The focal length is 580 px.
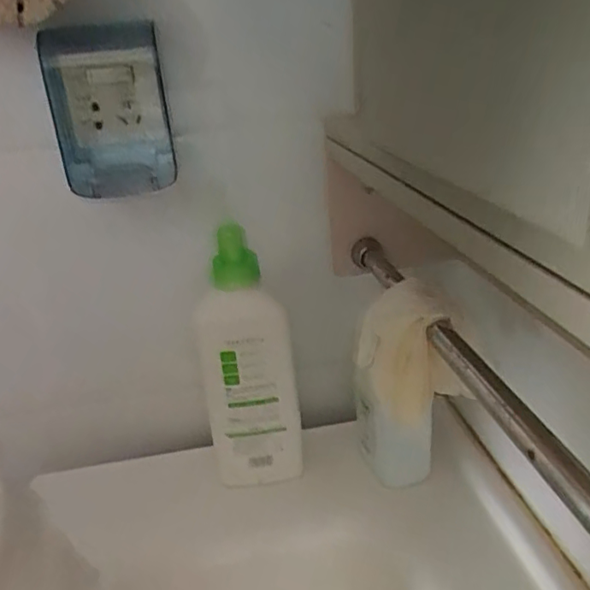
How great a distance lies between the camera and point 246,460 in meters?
0.635

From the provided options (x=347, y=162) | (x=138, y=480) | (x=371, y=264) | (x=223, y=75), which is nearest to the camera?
(x=347, y=162)

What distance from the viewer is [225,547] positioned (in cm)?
61.1

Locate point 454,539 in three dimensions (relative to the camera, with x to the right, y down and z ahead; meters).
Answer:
(0.151, 0.232, 0.553)

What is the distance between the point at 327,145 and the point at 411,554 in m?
0.393

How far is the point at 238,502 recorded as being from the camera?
0.630 metres

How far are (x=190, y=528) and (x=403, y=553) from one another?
0.737 feet

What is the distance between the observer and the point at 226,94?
0.607 meters

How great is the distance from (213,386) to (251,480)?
122 mm

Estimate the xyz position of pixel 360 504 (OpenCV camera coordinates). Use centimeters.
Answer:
(6.8, 21.8, 61.1)

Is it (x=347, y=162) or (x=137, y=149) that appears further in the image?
(x=137, y=149)

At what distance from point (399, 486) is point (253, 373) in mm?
200

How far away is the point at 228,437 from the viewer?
609mm

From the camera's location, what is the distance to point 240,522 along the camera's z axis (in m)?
0.621

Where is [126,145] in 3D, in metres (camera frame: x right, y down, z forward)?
(-0.154, -0.136, 0.534)

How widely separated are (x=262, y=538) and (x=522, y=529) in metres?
0.256

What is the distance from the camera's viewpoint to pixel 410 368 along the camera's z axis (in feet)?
1.450

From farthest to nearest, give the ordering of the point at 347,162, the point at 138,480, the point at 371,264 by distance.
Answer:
the point at 138,480 > the point at 371,264 > the point at 347,162

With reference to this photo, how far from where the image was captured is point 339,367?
27.73 inches

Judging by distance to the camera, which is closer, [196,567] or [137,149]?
[137,149]

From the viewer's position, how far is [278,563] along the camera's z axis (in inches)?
23.39

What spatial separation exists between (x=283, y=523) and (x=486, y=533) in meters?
0.203
